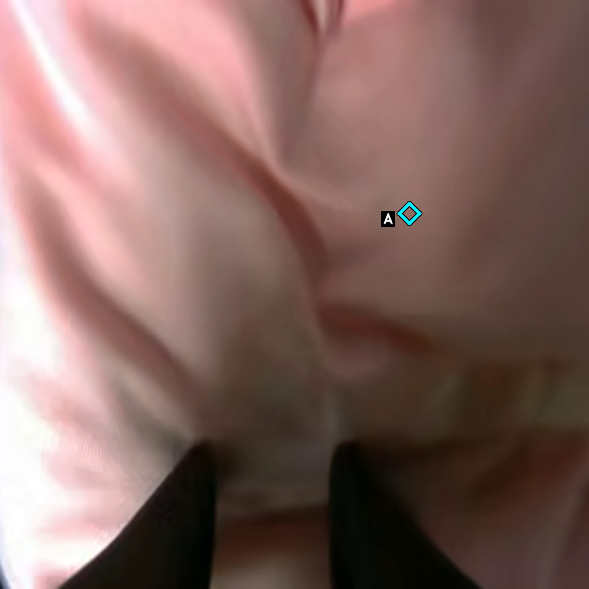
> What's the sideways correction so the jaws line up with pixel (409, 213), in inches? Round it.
1 in to the right
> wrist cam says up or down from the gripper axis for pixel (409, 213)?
up
